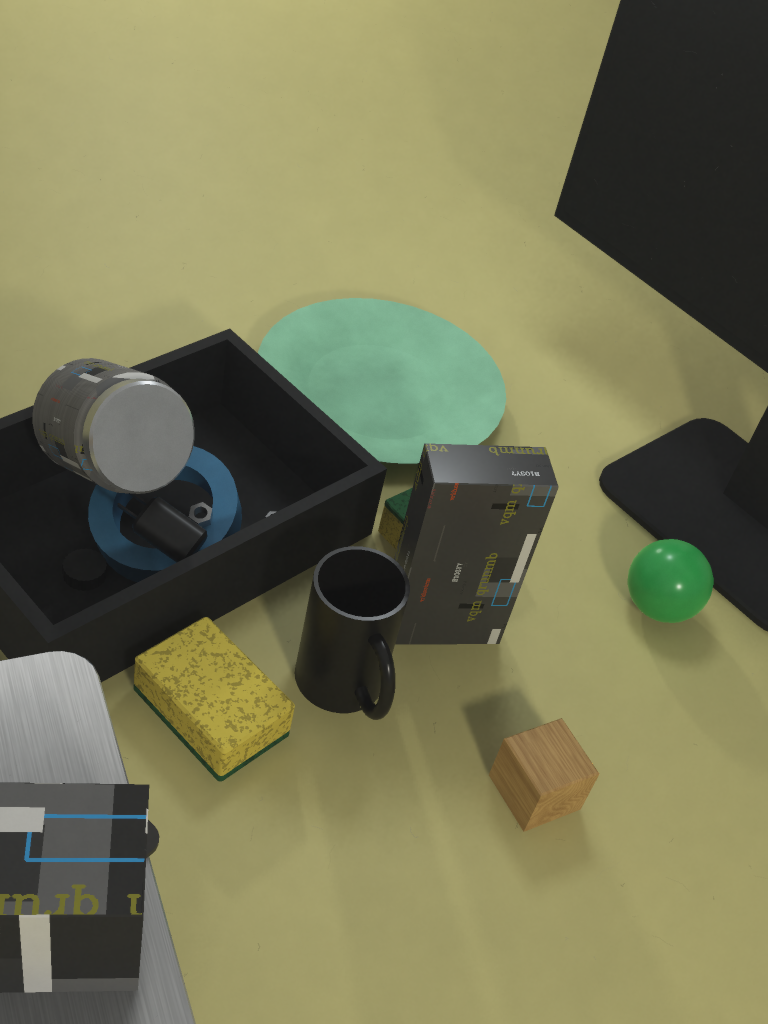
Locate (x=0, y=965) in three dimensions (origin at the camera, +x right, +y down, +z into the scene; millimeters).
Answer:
(-172, 204, 570)

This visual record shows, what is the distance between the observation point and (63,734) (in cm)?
69.2

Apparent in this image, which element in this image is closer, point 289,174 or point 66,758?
point 66,758

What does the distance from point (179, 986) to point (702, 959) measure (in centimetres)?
37.9

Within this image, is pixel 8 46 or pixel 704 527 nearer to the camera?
pixel 704 527

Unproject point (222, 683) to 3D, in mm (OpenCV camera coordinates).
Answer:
(-110, 117, 865)

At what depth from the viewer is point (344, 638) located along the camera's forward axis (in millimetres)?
850

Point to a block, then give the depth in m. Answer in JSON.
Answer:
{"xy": [543, 774], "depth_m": 0.844}

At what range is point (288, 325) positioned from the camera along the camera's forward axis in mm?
1179

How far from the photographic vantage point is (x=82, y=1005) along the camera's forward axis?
0.593 m

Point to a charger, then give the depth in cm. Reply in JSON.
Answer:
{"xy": [167, 528], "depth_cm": 90.9}

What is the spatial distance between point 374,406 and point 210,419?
0.491 ft

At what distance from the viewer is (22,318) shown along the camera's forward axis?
115.1 centimetres

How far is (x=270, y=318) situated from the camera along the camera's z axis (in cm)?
121.3

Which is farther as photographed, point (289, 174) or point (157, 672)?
point (289, 174)

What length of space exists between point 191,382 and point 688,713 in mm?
483

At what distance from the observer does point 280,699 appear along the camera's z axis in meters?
0.864

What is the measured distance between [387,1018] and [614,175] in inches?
27.44

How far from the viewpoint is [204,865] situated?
2.656 ft
